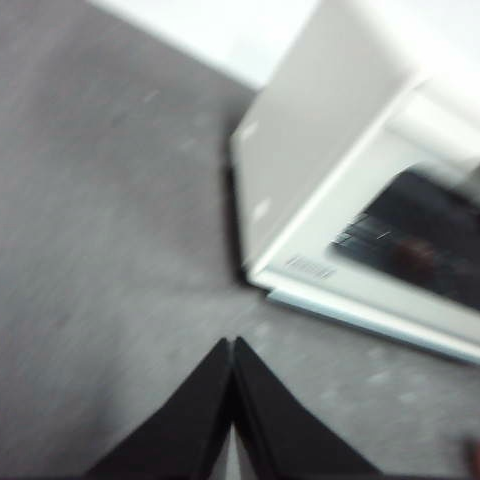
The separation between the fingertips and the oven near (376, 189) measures 20.7cm.
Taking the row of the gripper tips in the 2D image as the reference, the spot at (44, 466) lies below it.
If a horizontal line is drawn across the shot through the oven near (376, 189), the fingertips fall below it.
